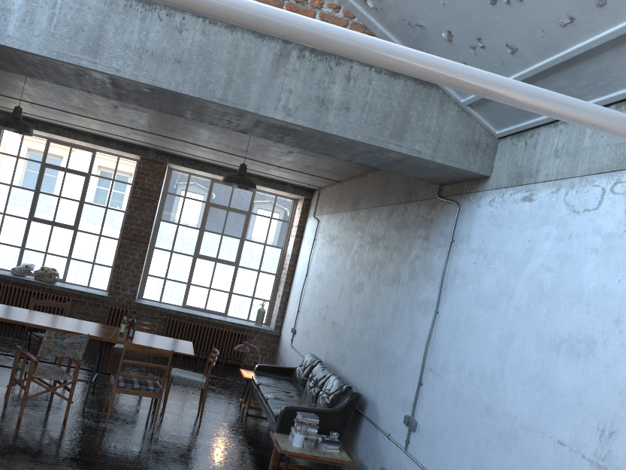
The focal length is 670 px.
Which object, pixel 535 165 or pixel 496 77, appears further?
pixel 535 165

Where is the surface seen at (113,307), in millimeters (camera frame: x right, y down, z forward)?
(-3933, 1426, 13106)

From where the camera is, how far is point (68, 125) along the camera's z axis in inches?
499

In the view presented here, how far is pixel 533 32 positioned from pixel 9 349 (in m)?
9.10

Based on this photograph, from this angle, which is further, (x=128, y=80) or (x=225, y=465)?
(x=225, y=465)

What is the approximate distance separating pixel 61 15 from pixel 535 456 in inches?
186

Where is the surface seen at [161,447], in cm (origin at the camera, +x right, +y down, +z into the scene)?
(-165, 233, 724)

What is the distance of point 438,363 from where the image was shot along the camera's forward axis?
608 cm

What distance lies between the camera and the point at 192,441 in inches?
304

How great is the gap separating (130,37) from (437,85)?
260 centimetres

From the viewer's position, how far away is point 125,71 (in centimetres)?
531

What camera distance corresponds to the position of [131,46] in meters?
5.31

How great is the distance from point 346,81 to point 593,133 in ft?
6.76

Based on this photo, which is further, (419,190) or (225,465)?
(419,190)

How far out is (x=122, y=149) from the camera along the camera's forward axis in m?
13.3

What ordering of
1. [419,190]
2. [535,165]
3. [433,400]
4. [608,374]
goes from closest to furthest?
[608,374] < [535,165] < [433,400] < [419,190]

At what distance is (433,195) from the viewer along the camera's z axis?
7187mm

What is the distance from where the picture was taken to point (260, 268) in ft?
48.1

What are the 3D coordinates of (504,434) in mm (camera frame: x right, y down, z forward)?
(1364, 1418, 4732)

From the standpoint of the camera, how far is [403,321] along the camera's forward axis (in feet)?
23.5

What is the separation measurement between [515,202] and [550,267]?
0.87 meters

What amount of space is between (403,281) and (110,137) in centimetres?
784

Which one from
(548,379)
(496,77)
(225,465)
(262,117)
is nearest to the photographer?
(496,77)
